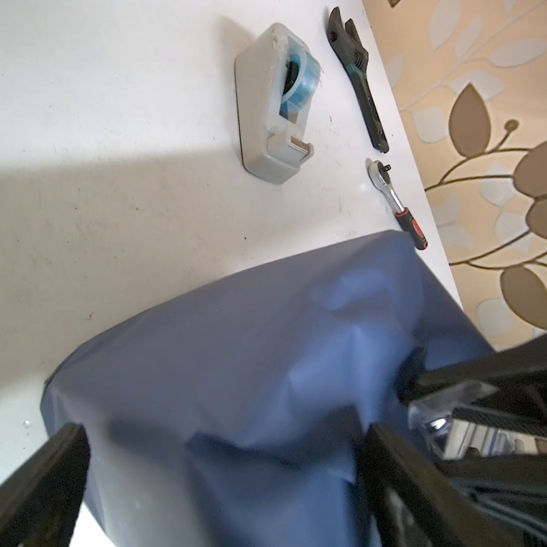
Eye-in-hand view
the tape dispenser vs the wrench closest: The tape dispenser.
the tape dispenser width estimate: 2.6 inches.
